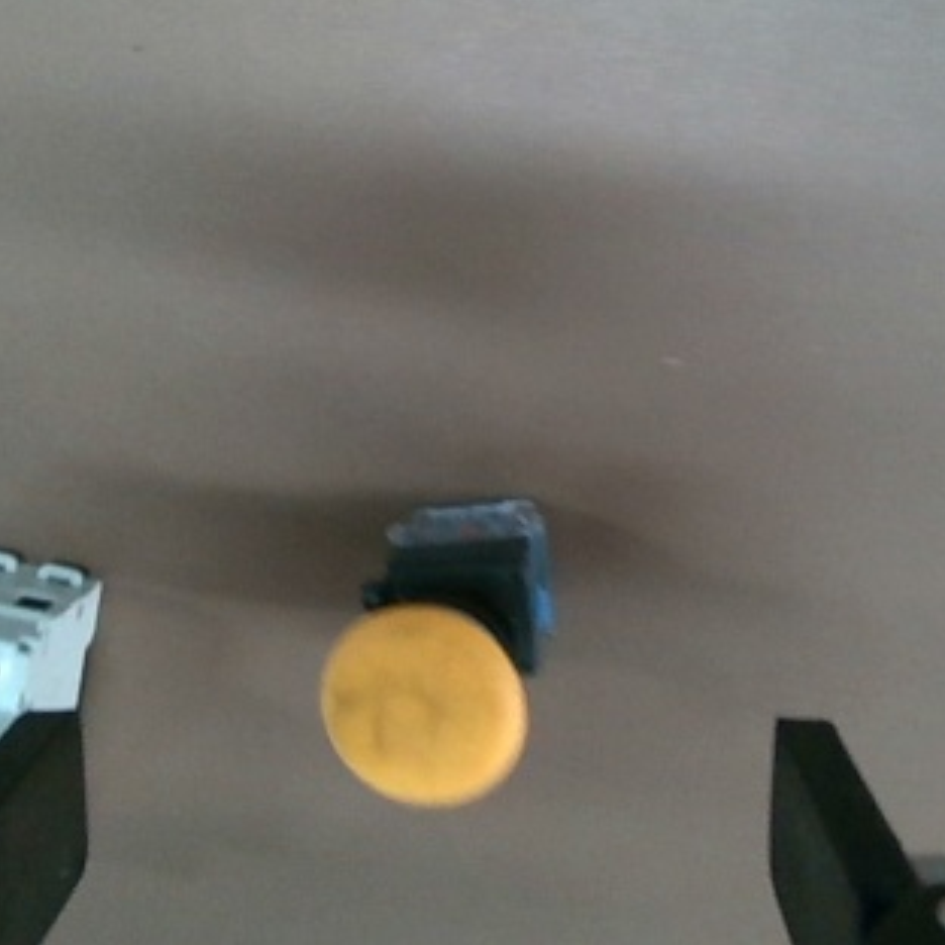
Input: For a two-finger grasp, how wide is the yellow button? Answer in inches.
Output: 1.5
Input: Along the viewing direction, how far away is the yellow button? Answer in inches.
Output: 8.7
